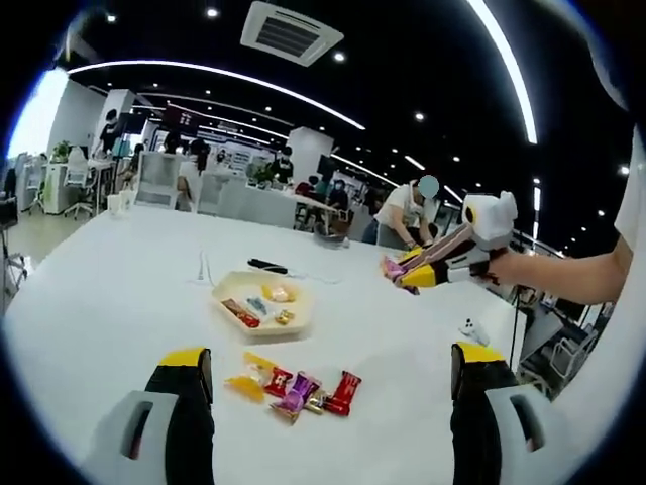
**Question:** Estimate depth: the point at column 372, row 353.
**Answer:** 39.3 centimetres.

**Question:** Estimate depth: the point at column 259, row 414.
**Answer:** 19.8 centimetres.

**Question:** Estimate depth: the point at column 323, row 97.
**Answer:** 342.3 centimetres.

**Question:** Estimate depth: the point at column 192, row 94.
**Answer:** 331.9 centimetres.

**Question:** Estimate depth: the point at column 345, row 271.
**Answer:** 80.9 centimetres.

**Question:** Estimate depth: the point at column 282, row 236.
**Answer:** 98.5 centimetres.

